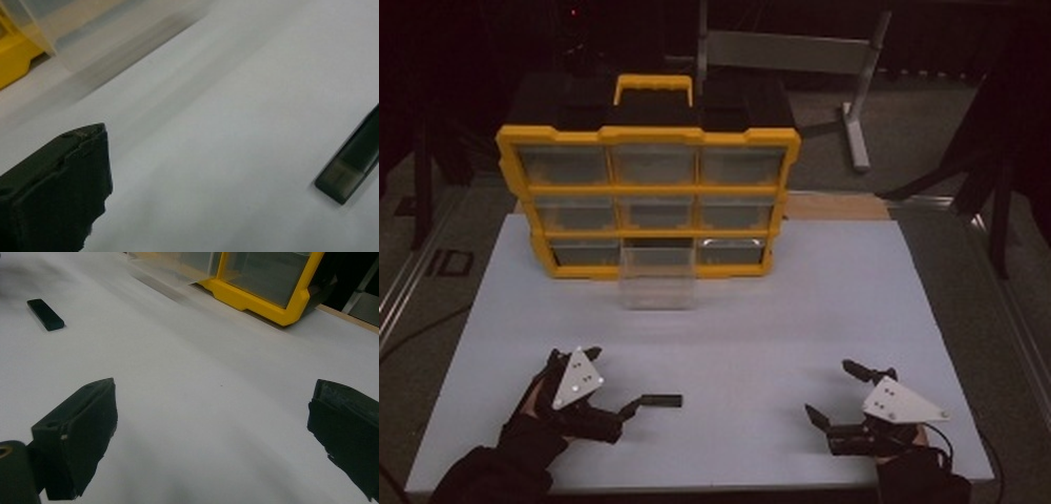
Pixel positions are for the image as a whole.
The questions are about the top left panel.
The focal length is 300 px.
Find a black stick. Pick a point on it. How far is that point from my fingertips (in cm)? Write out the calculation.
Where the fingertips would meet: pixel (254, 145), depth ~ 11.4 cm
Black stick: pixel (365, 150), depth ~ 14.4 cm
Forward = object depth - fingertip depth = 14.4 - 11.4 = 3.0 cm
Right of the fingertips ~ 5.7 cm
Down from the fingertips ~ 0.5 cm
Straight-line distance = sqrt(forward**2 + right**2 + down**2) = sqrt(3.0**2 + 5.7**2 + 0.5**2) = 6.5 cm
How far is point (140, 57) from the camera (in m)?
0.222
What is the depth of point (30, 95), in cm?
20.8
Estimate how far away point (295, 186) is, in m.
0.145
